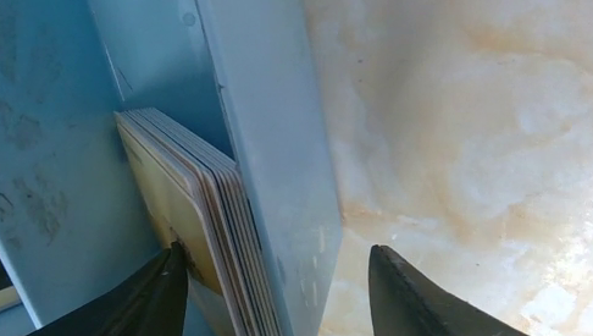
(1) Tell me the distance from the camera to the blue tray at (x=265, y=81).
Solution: ~118 mm
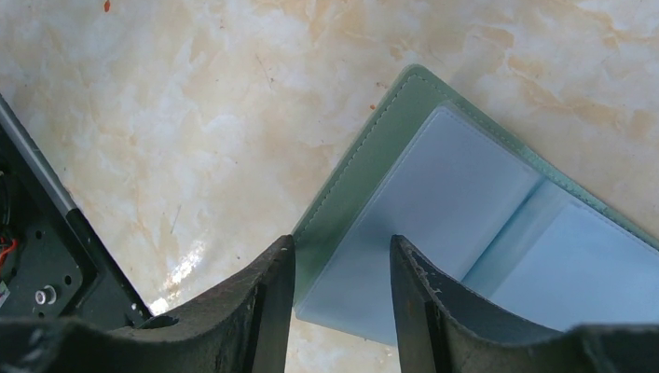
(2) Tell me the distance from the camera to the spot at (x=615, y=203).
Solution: ~151 mm
